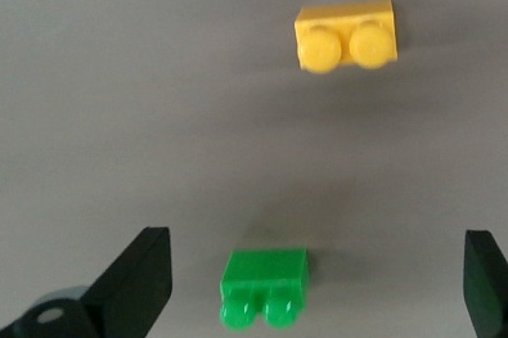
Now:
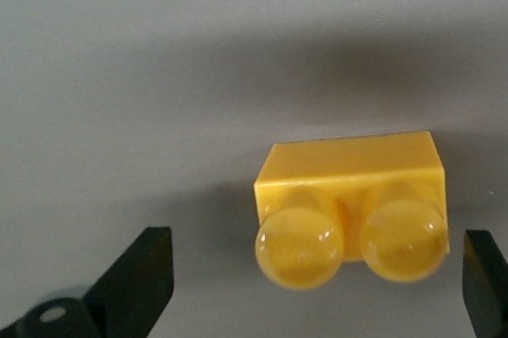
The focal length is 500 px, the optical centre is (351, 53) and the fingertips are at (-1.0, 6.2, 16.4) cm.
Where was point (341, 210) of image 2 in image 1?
[339, 36]
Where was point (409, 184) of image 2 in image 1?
[376, 20]
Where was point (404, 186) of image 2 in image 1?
[373, 21]
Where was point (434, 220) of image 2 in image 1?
[387, 38]
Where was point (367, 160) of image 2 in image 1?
[353, 10]
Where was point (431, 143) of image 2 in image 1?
[390, 3]
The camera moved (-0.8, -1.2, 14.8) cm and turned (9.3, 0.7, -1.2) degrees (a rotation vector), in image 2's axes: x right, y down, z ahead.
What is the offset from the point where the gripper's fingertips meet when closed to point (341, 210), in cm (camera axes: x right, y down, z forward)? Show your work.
In image 1: (339, 36)
Lens distortion: small
Without the rotation = (339, 36) rotated by (-9.3, -0.7, 1.2) degrees = (332, 117)
Parallax in y = 117 − 210 = -93 px
Pixels from centre = 117 − 53 = 64 px
Depth = (focal length × move down − pixels from centre × move ahead) ÷ parallax = (500 × (-1.2) − 64 × 14.8) ÷ (-93) = (-600 − 947.2) ÷ (-93) = -1547.2 ÷ (-93) = 16.6 cm
Right of the camera = (x − centre x) × depth ÷ focal length = (341 − 351) × 16.6 ÷ 500 = -0.3 cm
Down from the camera = (y − centre y) × depth ÷ focal length = (210 − 53) × 16.6 ÷ 500 = 5.2 cm
From the fingertips = (right, down, depth) − fingertips = (-0.3, 5.2, 16.6) − (-1.0, 6.2, 16.4) = (0.7, -1.0, 0.2) cm
Between the fingers? yes
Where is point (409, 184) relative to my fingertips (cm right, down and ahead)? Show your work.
In image 1: (376, 20)
Lens distortion: small
Without the rotation = (376, 20) rotated by (-9.3, -0.7, 1.2) degrees = (370, 102)
Parallax in y = 102 − 184 = -82 px
Pixels from centre = 102 − 53 = 49 px
Depth = (focal length × move down − pixels from centre × move ahead) ÷ parallax = (500 × (-1.2) − 49 × 14.8) ÷ (-82) = (-600 − 725.2) ÷ (-82) = -1325.2 ÷ (-82) = 16.2 cm
Right of the camera = (x − centre x) × depth ÷ focal length = (409 − 351) × 16.2 ÷ 500 = 1.9 cm
Down from the camera = (y − centre y) × depth ÷ focal length = (184 − 53) × 16.2 ÷ 500 = 4.2 cm
From the fingertips = (right, down, depth) − fingertips = (1.9, 4.2, 16.2) − (-1.0, 6.2, 16.4) = (2.9, -2.0, -0.2) cm
Between the fingers? no
